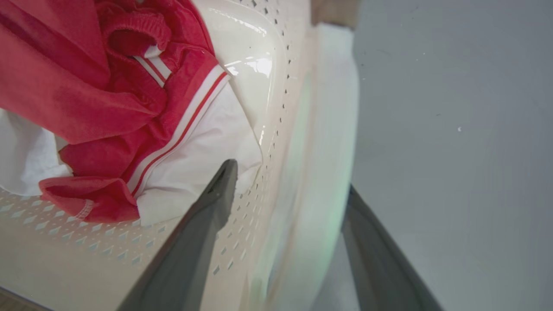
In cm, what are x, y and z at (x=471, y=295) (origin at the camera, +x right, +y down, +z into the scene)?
(24.3, 17.4, 24.8)

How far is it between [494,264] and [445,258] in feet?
0.195

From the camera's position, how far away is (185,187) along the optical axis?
0.221 metres

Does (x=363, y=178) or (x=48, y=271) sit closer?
(x=48, y=271)

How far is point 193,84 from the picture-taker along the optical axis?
0.659 feet

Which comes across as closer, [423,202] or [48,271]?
[48,271]

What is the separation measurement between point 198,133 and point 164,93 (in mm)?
49

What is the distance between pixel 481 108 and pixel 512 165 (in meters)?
0.070

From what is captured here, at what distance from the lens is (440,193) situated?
21.6 centimetres

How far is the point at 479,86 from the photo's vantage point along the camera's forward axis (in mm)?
178

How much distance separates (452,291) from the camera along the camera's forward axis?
9.80 inches

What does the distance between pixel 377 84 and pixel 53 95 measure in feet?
0.825

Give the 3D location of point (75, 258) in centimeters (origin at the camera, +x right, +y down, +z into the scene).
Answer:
(-15.0, 7.9, 15.5)

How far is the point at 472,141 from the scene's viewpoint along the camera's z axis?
194 millimetres

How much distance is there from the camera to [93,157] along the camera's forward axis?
18.4cm

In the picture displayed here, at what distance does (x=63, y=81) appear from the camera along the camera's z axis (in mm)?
142

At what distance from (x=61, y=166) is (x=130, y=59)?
0.106m

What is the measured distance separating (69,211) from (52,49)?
0.126m

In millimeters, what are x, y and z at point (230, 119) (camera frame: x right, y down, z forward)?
(-44, -35, 214)

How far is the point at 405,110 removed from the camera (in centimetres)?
19.3

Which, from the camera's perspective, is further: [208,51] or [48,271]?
[208,51]
